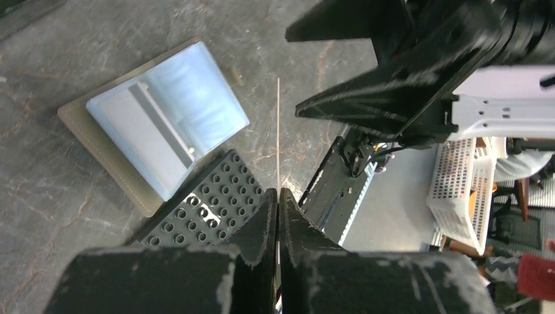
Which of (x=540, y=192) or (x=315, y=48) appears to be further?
(x=540, y=192)

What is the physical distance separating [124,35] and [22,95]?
3.56 inches

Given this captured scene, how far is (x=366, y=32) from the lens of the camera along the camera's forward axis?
0.801 ft

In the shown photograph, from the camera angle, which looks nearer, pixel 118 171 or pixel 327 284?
pixel 327 284

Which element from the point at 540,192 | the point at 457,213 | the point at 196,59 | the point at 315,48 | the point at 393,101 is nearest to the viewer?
the point at 393,101

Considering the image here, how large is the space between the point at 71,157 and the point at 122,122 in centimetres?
4.9

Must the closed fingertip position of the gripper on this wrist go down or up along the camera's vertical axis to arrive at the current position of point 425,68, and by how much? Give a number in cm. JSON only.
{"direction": "up", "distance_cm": 6.9}

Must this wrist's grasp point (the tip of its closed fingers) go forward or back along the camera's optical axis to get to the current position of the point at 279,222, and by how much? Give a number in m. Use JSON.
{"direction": "back", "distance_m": 0.052}

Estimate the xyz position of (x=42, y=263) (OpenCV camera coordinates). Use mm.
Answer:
(-176, 78, 206)

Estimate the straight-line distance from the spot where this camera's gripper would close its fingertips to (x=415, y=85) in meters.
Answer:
0.113

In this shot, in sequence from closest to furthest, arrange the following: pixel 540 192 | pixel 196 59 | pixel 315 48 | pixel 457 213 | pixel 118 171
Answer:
pixel 118 171 → pixel 196 59 → pixel 315 48 → pixel 457 213 → pixel 540 192

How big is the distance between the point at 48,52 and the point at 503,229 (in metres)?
4.048

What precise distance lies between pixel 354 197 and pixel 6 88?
462mm

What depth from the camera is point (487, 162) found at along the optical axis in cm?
92.1

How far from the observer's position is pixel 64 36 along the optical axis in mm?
216

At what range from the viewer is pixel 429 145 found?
438 mm

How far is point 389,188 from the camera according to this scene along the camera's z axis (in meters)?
0.612

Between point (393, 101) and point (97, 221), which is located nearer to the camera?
point (393, 101)

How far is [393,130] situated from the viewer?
0.707 feet

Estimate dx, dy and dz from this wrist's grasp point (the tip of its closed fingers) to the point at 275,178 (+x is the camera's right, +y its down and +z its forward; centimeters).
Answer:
(-0.7, 0.8, 22.5)

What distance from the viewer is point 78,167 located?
0.222 meters

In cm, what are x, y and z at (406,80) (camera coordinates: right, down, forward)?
(7.4, -4.6, 16.8)

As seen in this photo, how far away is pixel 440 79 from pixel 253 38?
247 mm

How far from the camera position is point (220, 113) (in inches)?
11.41

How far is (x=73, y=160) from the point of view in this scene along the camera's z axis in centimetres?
22.0

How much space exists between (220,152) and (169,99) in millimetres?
79

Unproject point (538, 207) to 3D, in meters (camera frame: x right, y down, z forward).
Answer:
(2.860, 0.556, 3.127)
